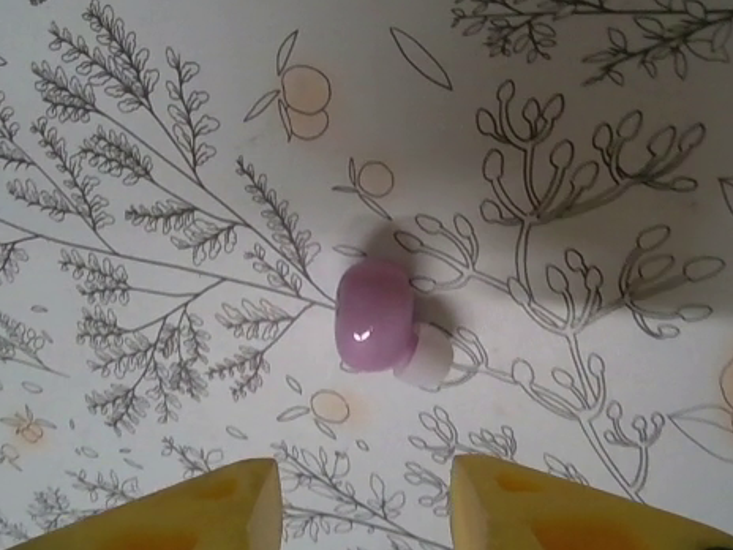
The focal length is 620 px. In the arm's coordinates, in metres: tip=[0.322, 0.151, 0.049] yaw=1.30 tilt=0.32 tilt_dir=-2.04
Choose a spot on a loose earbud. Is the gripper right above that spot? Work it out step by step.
Loose earbud: at (378, 315)
Spot straight below the gripper: (411, 377)
Error right in the image ≈ -0.006 m
Error up in the image ≈ 0.016 m
Image right, in the arm's axes = (cos(yaw), sin(yaw)) = (cos(1.30), sin(1.30)) = (0.267, 0.964)
Image up, in the arm's axes = (-sin(yaw), cos(yaw)) = (-0.964, 0.267)
Move = error right × image right + error up × image up = -0.006 × (0.267, 0.964) + 0.016 × (-0.964, 0.267) = (-0.017, -0.002) m
New position = tip + move = (0.322, 0.151) + (-0.017, -0.002) = (0.305, 0.149) m
Distance to move = √((-0.017)² + (-0.002)²) = 0.017 m
Lined up (within 0.02 m)? 0.017 < 0.02, so yes
